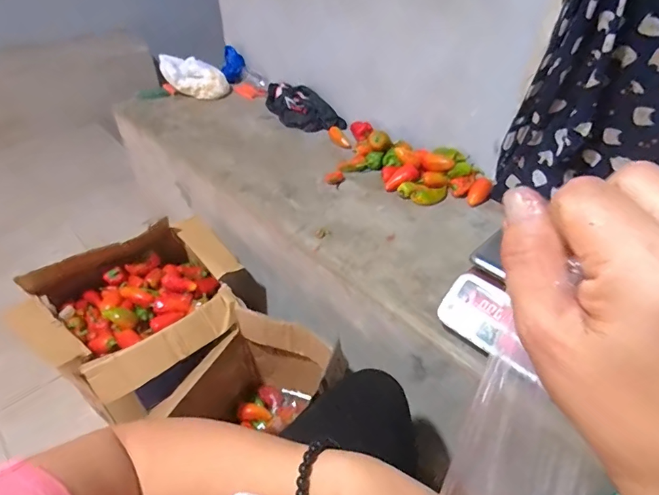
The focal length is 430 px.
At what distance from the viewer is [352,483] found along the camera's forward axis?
0.799 ft

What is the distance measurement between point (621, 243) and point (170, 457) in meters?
0.312

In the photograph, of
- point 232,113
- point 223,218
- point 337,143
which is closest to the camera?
point 223,218

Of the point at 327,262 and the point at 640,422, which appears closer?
the point at 640,422

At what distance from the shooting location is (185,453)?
0.317 metres

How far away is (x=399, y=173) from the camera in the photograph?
1.009m

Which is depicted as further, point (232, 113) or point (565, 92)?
point (232, 113)

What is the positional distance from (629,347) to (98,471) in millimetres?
311

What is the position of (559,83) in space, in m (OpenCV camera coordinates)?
(0.384, -0.274, 0.720)

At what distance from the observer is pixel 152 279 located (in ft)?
3.527

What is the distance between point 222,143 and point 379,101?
443 mm

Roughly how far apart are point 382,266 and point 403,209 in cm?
18.6

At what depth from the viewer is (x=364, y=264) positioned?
82.7 centimetres

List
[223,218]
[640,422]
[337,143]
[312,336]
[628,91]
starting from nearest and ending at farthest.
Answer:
[640,422] < [628,91] < [312,336] < [223,218] < [337,143]

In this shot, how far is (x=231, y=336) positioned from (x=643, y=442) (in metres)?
0.844

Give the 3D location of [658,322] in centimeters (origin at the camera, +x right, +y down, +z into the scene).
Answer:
(9.6, 2.2, 12.6)

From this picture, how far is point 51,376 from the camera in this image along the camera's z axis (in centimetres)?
120.5

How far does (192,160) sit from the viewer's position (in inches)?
43.76

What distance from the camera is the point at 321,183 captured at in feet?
3.387

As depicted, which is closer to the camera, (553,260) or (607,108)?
(553,260)

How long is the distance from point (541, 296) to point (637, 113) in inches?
28.40

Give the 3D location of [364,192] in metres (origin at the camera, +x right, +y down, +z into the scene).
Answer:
(0.083, -0.129, 1.020)

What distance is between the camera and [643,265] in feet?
0.425
